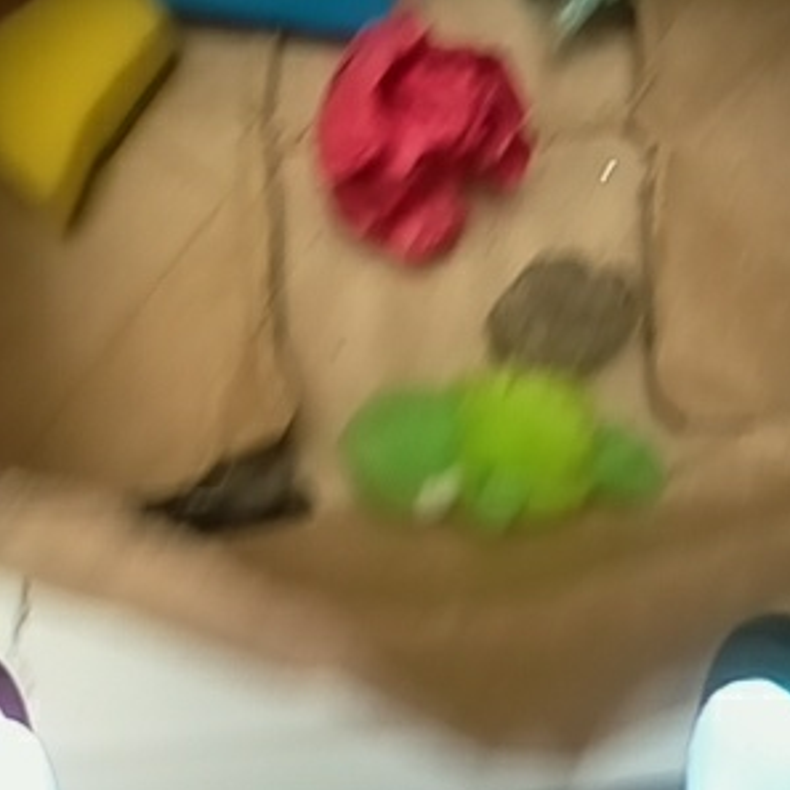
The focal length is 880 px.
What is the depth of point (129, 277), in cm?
23.9
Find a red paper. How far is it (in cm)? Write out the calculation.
Position in the image: (421, 131)
Endpoints: (364, 240), (473, 45)
Size in the image = sqrt((473 - 364)^2 + (240 - 45)^2) = 223 px
Physical size: about 5.2 cm
Distance = focal length * physical size / size in the image = 880 * 5.2 / 223 = 20.5 cm
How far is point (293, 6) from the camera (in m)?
0.219
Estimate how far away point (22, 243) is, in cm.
23.9
